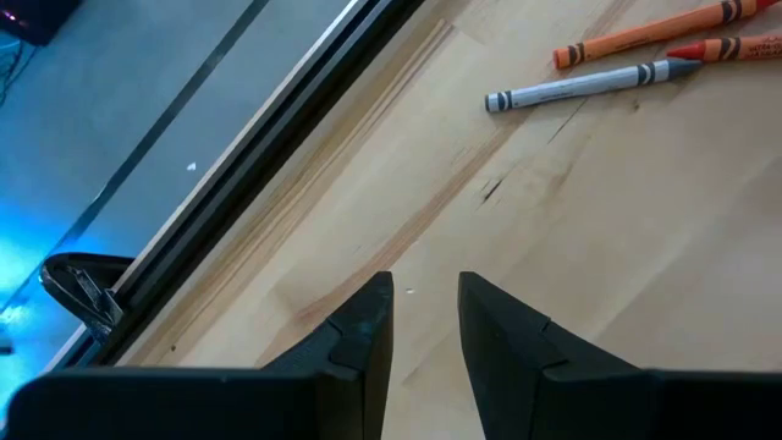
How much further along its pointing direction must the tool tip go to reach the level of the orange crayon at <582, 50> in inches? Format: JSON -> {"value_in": 4}
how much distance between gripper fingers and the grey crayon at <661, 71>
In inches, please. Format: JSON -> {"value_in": 6}
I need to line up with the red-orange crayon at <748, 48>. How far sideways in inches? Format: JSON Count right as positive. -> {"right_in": 5}
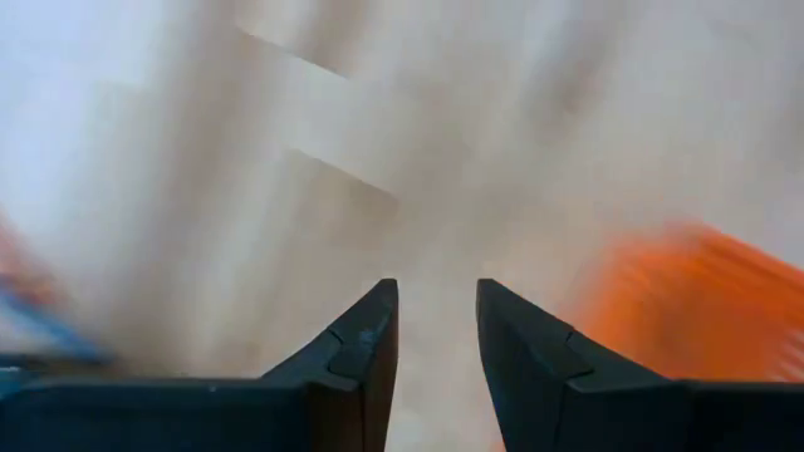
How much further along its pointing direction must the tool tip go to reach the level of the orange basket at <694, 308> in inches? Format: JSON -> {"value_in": 3}
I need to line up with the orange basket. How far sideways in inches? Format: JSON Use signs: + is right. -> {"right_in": 5}
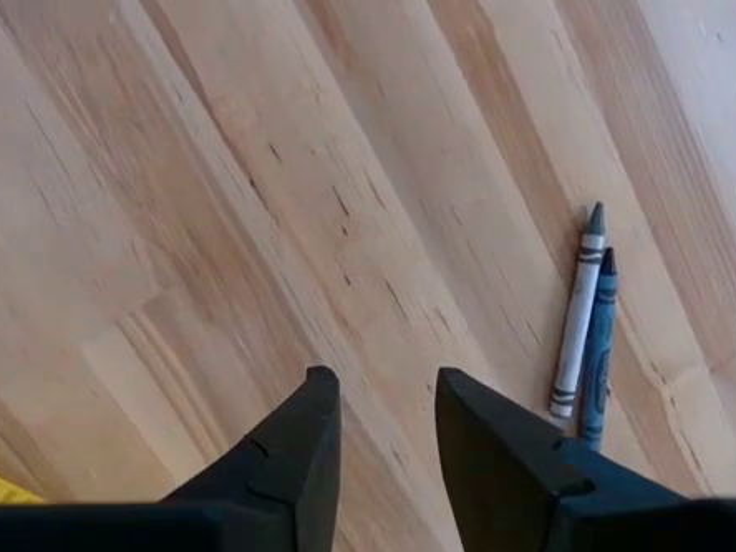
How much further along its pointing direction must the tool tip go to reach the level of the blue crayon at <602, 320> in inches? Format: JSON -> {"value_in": 4}
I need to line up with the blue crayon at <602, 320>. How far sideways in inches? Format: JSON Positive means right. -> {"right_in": 4}
